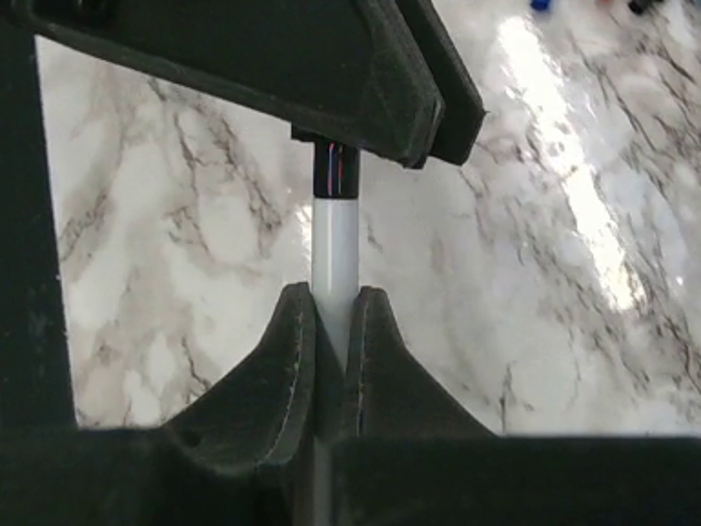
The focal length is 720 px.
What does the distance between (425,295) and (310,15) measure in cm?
19.5

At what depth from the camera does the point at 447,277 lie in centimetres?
29.8

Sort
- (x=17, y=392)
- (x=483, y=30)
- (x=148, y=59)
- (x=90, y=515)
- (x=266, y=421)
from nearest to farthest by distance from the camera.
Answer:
(x=90, y=515) < (x=266, y=421) < (x=148, y=59) < (x=483, y=30) < (x=17, y=392)

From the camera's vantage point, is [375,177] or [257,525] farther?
[375,177]

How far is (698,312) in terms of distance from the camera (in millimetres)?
266

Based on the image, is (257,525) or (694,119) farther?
(694,119)

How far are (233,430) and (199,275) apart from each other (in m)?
0.260

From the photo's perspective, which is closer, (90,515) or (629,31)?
(90,515)

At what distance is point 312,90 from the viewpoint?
120 millimetres

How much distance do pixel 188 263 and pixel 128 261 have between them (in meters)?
0.033

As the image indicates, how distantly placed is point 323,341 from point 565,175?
8.13 inches

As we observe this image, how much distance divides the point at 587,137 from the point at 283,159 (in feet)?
0.448

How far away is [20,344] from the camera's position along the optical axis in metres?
0.356

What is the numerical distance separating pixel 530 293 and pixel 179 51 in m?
0.198

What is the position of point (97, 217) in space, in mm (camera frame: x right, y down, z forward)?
(-126, -23, 358)

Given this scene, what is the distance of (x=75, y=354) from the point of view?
345 mm

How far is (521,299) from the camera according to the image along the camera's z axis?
28.7 centimetres

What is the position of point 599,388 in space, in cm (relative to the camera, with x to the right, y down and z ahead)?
(9.5, 4.7, 27.2)

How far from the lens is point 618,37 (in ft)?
0.971

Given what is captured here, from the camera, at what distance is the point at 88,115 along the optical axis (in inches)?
14.73

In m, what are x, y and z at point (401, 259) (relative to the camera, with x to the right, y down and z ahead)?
(0.022, -0.002, 0.306)

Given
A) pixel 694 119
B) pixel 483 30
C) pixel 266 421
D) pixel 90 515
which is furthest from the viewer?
pixel 483 30

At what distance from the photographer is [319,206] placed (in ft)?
0.432
